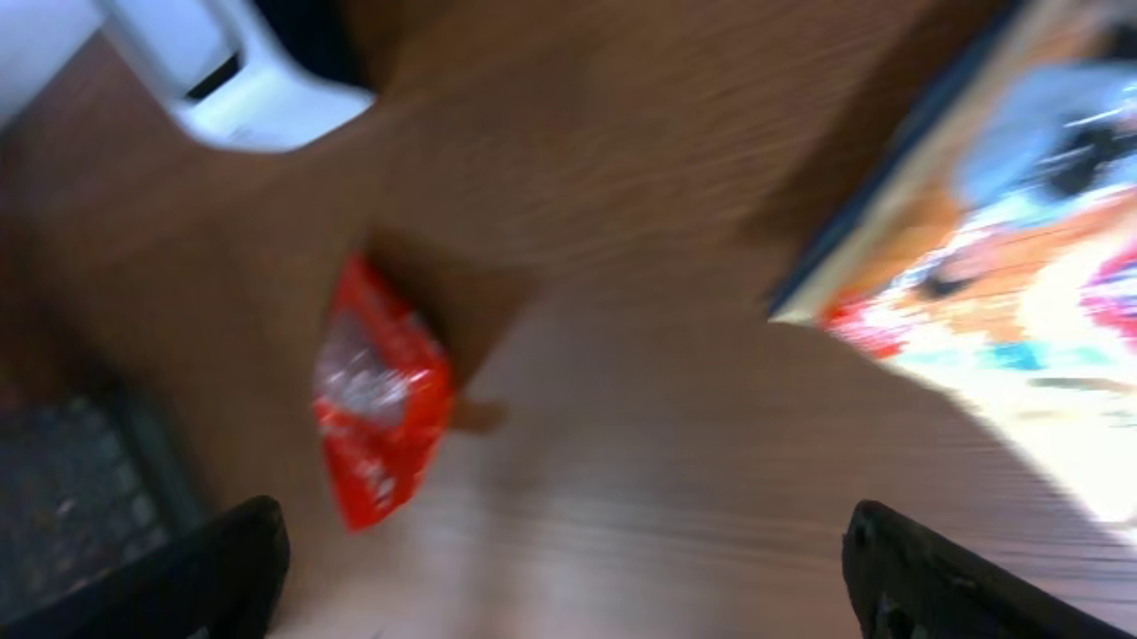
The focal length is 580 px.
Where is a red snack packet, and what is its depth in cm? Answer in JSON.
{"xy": [384, 391], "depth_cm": 33.4}
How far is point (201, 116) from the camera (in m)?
0.295
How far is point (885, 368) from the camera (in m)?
0.231
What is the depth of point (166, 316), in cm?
52.1
